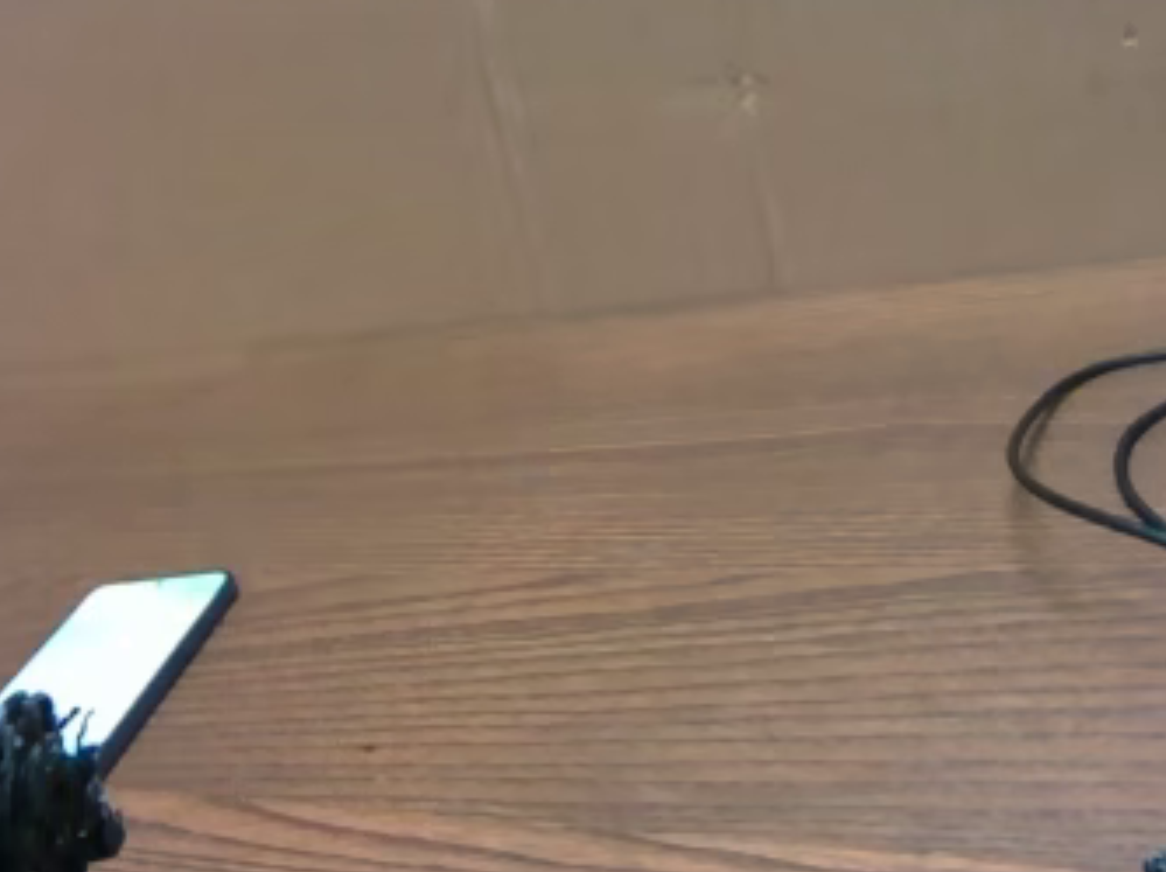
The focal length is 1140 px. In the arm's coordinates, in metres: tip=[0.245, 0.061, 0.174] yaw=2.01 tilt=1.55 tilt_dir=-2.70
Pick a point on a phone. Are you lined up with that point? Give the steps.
Phone: pixel (117, 667)
Where the gripper would land, going straight down: below the picture
Error right in the picture ≈ -0.265 m
Error up in the picture ≈ 0.282 m
Picture right, in the arm's axes = (cos(yaw), sin(yaw)) = (cos(2.01), sin(2.01)) = (-0.425, 0.905)
Picture up, in the arm's axes = (-sin(yaw), cos(yaw)) = (-0.905, -0.425)
Move = error right * picture right + error up * picture up = -0.265 * (-0.425, 0.905) + 0.282 * (-0.905, -0.425) = (-0.143, -0.360) m
Goal = tip + move = (0.245, 0.061) + (-0.143, -0.360) = (0.102, -0.299) m
Length of the move = sqrt((-0.143)^2 + (-0.360)^2) = 0.387 m
Lined up (within 0.02 m)? 0.387 >= 0.02, so no
